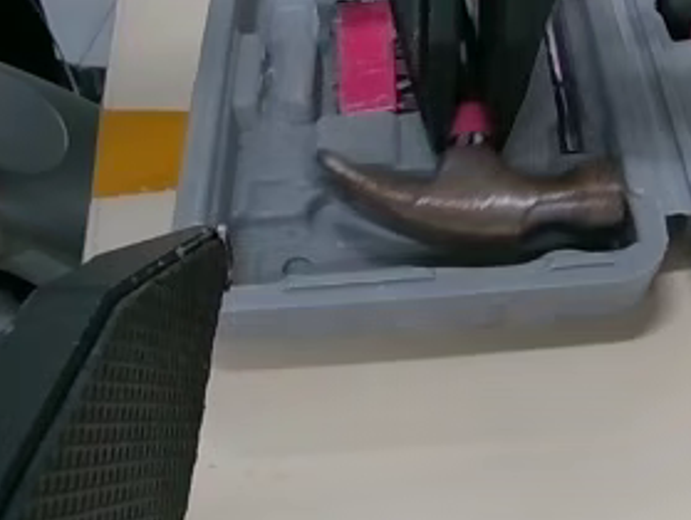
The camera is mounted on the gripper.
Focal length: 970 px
Quick one: depth of the spot at (551, 474), in centimeters? Roughly is fine.
20
Which is the closer of the two, the spot at (122, 360) or the spot at (246, 122)?
spot at (122, 360)
distance camera the spot at (70, 399)
Use centimeters. Roughly is fine.
7
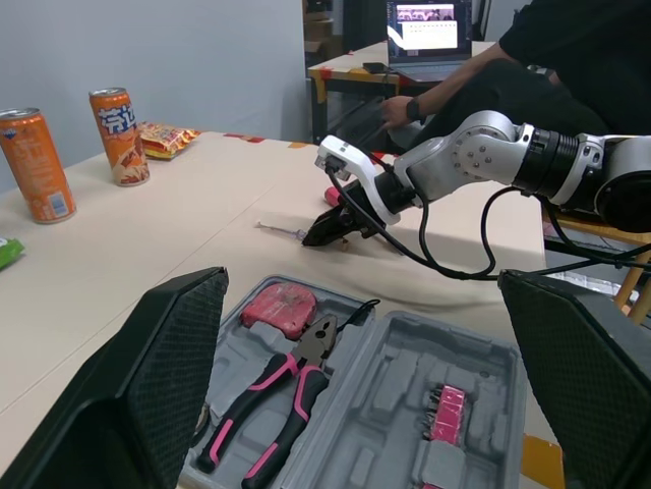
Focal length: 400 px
Quick one: depth of the spot at (448, 15), in centimeters? Roughly is fine.
131
Which is the closer of the two, the spot at (513, 361) or the spot at (222, 279)?
spot at (222, 279)
distance camera the spot at (187, 240)
Use centimeters. Roughly is fine.
49
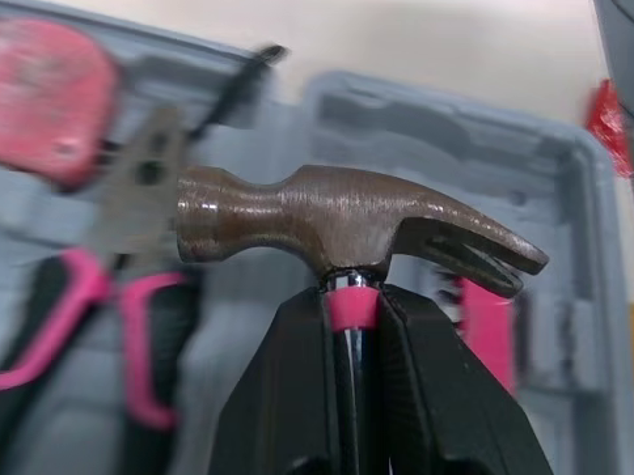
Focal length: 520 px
Quick one: depth of the pliers seen at (68, 321), in centimeters? Roughly is fine.
15
Which is the closer of the two, the spot at (96, 270) or the spot at (214, 134)?
spot at (96, 270)
distance camera the spot at (134, 448)
Use centimeters. Roughly is fine.
14
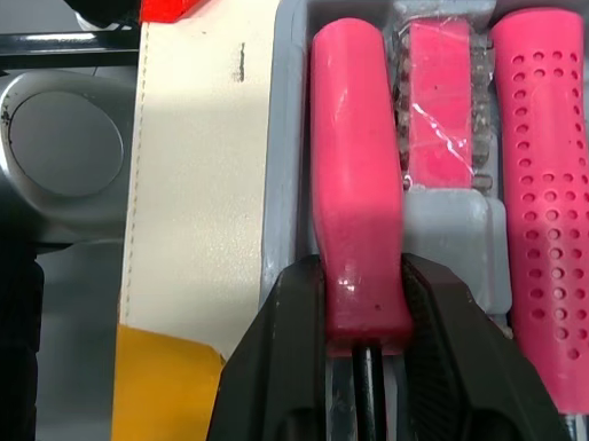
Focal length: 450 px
Quick one: depth of the smooth pink handle seen at (353, 150), in centimeters? Roughly is fine.
10
distance camera the spot at (406, 238)
Use centimeters. Roughly is fine.
10
